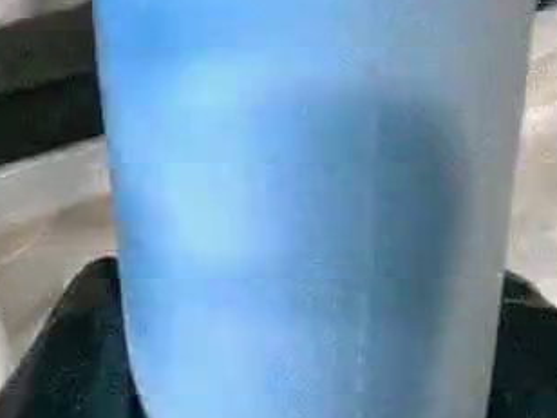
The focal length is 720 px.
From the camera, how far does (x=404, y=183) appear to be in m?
0.063

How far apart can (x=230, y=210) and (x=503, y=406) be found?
1.63 inches

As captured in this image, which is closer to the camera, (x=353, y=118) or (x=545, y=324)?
(x=353, y=118)

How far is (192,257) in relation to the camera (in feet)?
0.220

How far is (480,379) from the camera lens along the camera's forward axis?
3.01 inches

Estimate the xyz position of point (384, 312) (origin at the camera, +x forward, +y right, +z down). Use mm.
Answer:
(67, 10, 10)

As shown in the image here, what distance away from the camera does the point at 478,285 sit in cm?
7.1

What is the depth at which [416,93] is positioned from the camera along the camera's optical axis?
6.1 centimetres

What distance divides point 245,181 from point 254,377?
2.0cm

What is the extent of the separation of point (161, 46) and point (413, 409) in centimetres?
4.3

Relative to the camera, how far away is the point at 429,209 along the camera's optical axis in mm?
65

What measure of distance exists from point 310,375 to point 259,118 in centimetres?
2.5

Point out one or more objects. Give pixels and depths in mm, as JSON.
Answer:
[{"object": "leg", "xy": [308, 147], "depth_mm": 61}]

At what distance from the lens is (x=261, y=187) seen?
6.3 cm

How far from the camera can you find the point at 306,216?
0.063 metres

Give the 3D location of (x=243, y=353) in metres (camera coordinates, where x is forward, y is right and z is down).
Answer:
(0.068, -0.003, 0.014)
